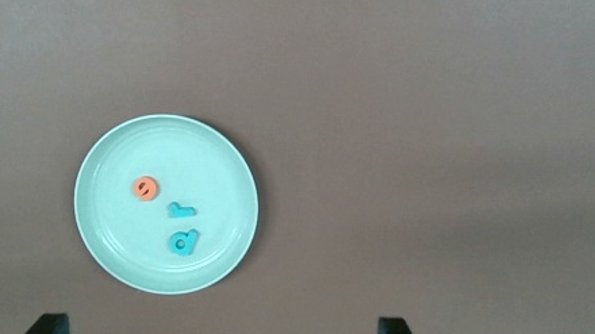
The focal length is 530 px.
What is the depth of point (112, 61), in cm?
56.4
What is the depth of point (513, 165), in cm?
56.4
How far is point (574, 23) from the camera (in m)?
0.54
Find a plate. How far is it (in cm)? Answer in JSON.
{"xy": [173, 244], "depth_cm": 58.2}
